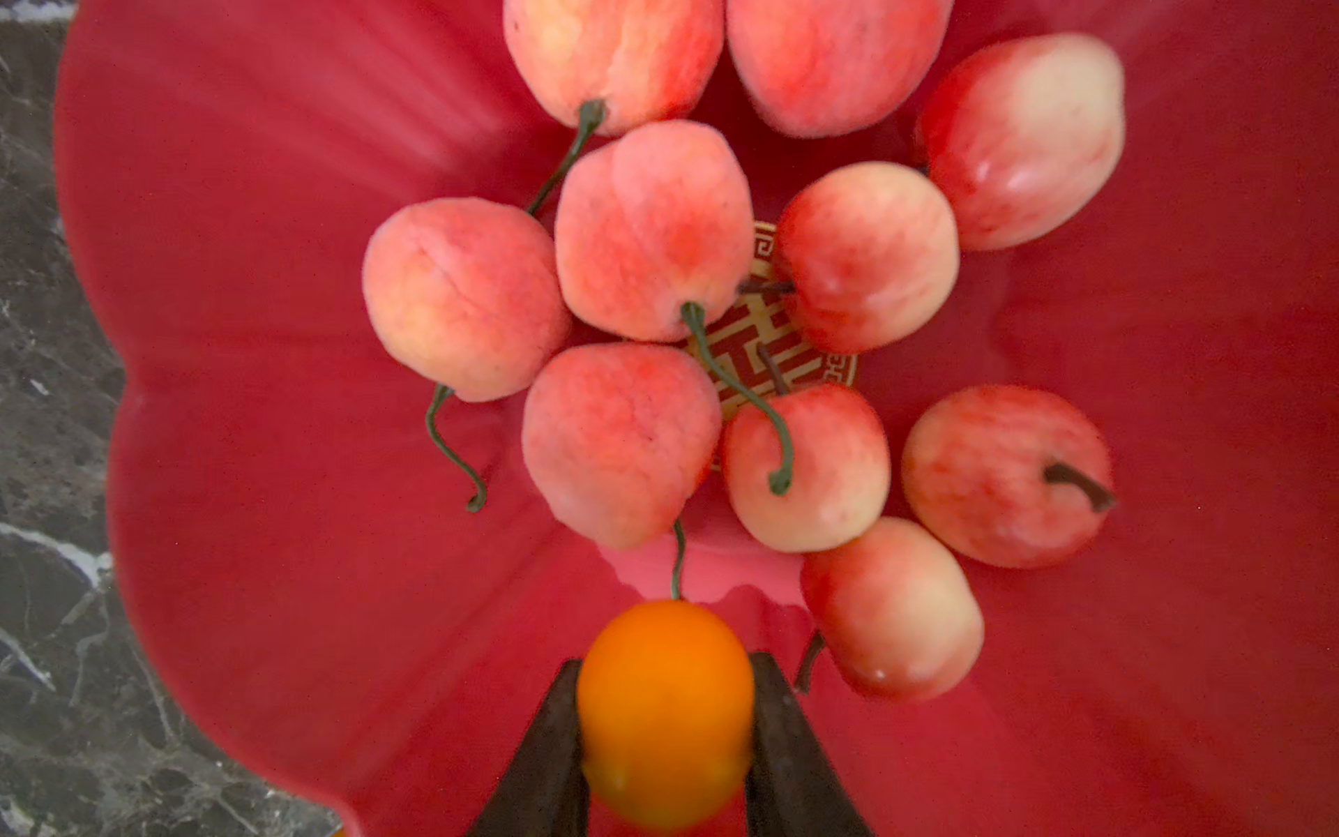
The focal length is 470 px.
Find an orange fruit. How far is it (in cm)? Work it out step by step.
Location: (667, 672)
Endpoints: (579, 716), (752, 716)
Size in the image = 752 − 579 = 173 px
Actual size ≈ 2.8 cm
Distance from the camera = focal length × actual size / size in the image = 470 × 2.8 / 173 = 7.6 cm
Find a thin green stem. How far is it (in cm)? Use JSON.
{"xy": [443, 393], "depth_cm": 10.5}
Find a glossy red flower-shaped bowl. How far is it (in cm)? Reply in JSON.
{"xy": [360, 626], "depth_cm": 10.8}
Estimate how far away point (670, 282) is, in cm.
8.8
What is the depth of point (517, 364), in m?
0.097
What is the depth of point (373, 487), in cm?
11.5
